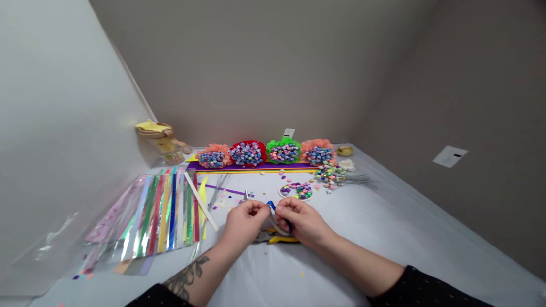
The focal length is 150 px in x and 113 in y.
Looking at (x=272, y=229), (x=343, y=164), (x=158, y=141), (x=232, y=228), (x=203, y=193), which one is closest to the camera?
(x=232, y=228)

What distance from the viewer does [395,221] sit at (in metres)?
0.375

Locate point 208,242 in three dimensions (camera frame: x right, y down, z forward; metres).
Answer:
(-0.133, 0.244, 0.294)

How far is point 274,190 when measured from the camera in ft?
1.422

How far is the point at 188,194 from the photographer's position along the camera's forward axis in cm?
38.3

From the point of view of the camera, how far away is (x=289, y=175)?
0.495 metres

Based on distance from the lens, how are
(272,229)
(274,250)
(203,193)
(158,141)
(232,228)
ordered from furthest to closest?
(158,141) > (203,193) > (272,229) > (274,250) > (232,228)

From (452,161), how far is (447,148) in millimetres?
41

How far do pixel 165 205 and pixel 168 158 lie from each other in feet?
0.754

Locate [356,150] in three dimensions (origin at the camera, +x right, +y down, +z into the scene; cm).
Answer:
(33.9, -1.3, 68.0)

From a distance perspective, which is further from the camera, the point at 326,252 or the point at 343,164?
the point at 343,164

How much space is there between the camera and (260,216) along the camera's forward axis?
273mm

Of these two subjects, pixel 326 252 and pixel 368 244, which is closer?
pixel 326 252

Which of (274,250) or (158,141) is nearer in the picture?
(274,250)

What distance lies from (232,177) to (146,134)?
30.0cm

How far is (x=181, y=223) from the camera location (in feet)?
1.037

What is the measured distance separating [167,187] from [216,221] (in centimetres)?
18.0

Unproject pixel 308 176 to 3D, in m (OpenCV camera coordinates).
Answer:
(0.109, 0.099, 0.494)

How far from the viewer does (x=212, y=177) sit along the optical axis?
1.530 ft

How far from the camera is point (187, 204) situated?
0.359m

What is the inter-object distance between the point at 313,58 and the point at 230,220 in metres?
1.174

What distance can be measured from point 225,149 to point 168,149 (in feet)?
0.634

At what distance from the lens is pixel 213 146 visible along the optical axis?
0.484m
